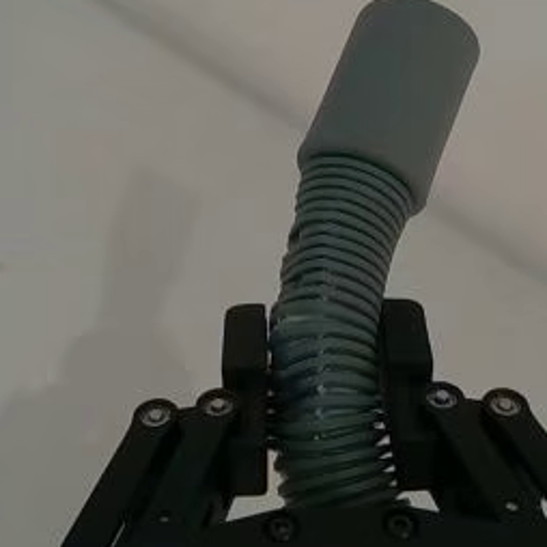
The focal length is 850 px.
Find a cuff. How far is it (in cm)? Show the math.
Pixel: (395, 87)
Endpoints: (335, 72), (453, 123)
Size in the image = sqrt((453 - 335)**2 + (123 - 72)**2) = 129 px
Actual size ~ 2.7 cm
Distance from the camera = focal length * actual size / size in the image = 850 * 2.7 / 129 = 17.8 cm
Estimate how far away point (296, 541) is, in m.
0.114
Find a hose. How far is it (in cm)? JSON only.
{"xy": [339, 306], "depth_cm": 15.9}
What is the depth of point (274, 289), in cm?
31.8
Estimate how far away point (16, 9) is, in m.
0.346
